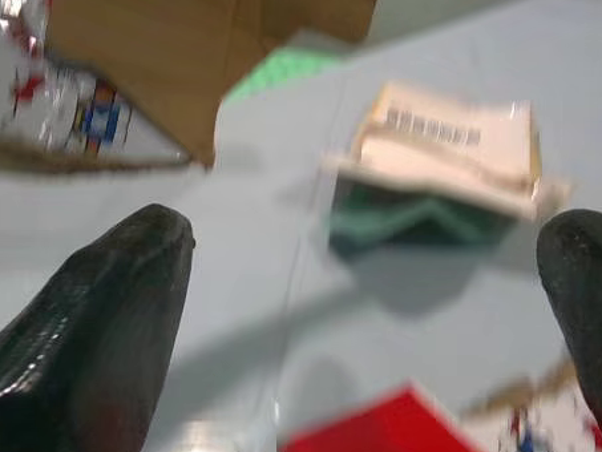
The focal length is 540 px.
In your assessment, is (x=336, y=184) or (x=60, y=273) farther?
(x=336, y=184)

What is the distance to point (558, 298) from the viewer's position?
9.4 cm

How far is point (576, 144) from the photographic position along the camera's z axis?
0.31 metres

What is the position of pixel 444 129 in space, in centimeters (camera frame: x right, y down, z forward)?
(8.4, -5.6, 31.0)

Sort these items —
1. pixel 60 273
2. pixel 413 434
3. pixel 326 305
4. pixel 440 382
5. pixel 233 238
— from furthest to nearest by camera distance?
pixel 233 238 > pixel 326 305 > pixel 440 382 > pixel 413 434 > pixel 60 273

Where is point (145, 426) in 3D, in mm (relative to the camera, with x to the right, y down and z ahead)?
(-23, 30, 83)

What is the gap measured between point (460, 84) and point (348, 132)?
11.8 cm

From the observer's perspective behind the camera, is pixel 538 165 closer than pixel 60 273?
No

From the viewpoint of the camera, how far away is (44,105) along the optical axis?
6.35 inches

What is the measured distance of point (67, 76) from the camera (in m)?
0.16

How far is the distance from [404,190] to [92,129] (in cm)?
13.5

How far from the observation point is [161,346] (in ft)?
0.28

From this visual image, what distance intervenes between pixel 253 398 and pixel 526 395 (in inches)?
3.38

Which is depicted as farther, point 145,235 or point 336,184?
point 336,184

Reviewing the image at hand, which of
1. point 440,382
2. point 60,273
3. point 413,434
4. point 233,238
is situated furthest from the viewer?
point 233,238

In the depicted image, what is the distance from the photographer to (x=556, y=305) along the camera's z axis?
0.317 feet

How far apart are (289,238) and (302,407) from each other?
0.09 metres

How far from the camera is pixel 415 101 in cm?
32.7

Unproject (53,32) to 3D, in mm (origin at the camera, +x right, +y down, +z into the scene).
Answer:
(-73, -57, 160)

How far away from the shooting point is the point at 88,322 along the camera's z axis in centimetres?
6.6

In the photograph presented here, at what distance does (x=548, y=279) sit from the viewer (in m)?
0.10

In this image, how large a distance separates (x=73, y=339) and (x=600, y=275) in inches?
2.85

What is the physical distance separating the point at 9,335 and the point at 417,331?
0.15 m
